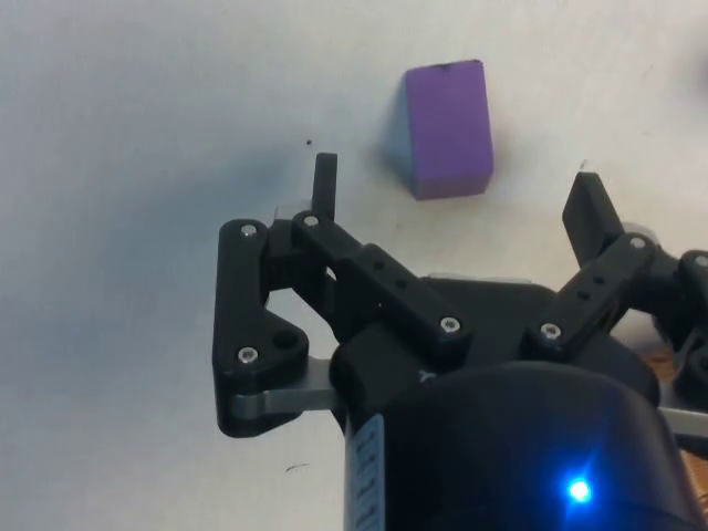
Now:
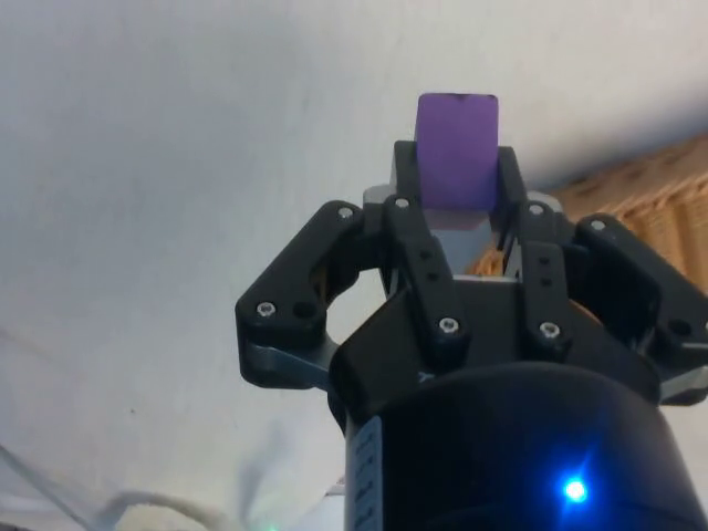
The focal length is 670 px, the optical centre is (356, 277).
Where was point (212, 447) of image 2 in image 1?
out of view
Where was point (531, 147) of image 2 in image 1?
hidden
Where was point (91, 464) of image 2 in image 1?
out of view
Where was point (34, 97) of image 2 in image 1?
out of view
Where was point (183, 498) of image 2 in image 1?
out of view
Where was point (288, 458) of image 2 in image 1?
out of view
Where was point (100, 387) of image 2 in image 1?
out of view
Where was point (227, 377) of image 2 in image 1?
out of view
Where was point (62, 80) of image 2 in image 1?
out of view
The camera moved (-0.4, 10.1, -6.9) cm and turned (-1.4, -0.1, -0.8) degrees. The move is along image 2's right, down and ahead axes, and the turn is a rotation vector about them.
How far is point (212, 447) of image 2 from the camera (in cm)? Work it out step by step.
Match in image 1: out of view, so can't triangulate
Estimated depth ≈ 61.6 cm
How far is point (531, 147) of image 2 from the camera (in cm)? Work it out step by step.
Match in image 1: hidden, so can't triangulate
Estimated depth ≈ 41.3 cm
